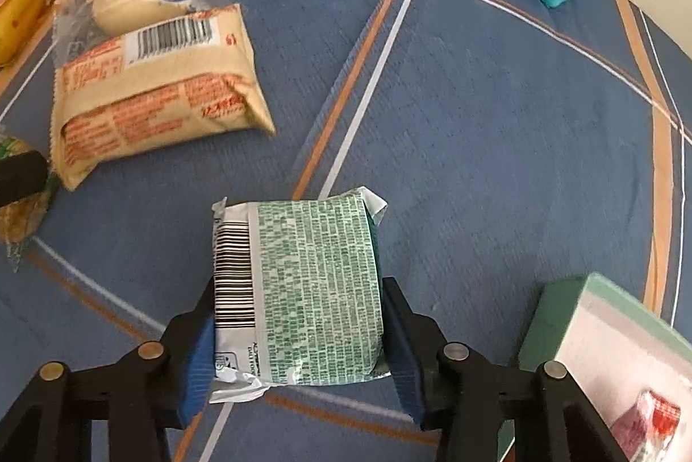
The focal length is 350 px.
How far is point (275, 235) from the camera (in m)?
0.106
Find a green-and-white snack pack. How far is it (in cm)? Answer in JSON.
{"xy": [297, 277], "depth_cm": 10.1}
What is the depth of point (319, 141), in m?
0.145
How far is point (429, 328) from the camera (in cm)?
8.5
